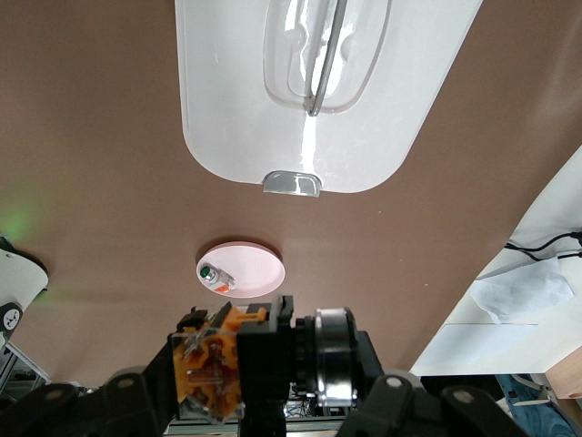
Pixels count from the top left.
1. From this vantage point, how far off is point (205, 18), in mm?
275 millimeters.
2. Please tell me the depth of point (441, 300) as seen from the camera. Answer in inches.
35.7 inches.
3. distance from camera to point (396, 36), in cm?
29.2 centimeters.
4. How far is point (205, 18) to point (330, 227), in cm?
45.8 centimeters.
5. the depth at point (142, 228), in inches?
25.7 inches.
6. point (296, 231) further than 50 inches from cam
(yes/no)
No.
